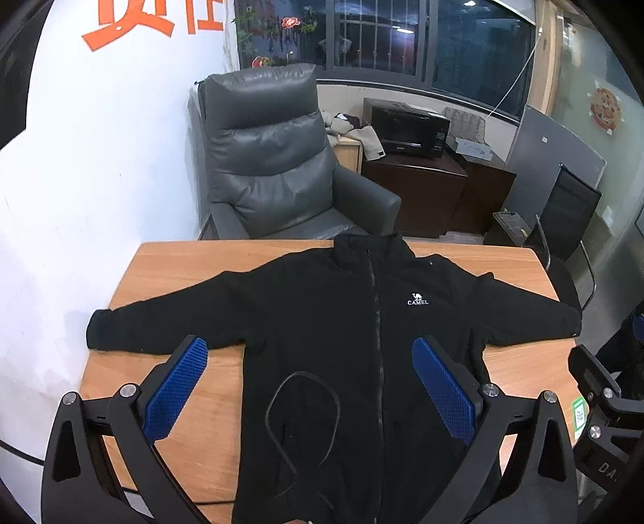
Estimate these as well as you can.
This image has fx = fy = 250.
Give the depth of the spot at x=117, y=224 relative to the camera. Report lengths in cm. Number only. 56
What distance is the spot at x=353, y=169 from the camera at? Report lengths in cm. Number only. 139
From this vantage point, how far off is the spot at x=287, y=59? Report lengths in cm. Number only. 127
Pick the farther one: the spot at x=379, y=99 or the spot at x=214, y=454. spot at x=379, y=99
